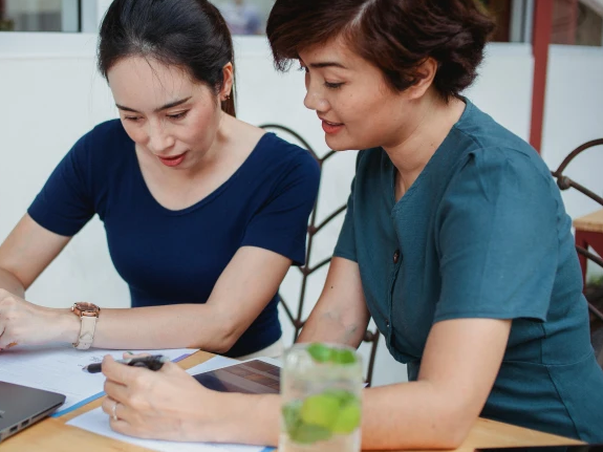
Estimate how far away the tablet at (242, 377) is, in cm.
116.0
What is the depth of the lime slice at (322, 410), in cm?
76.3
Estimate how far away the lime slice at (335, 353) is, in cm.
76.9
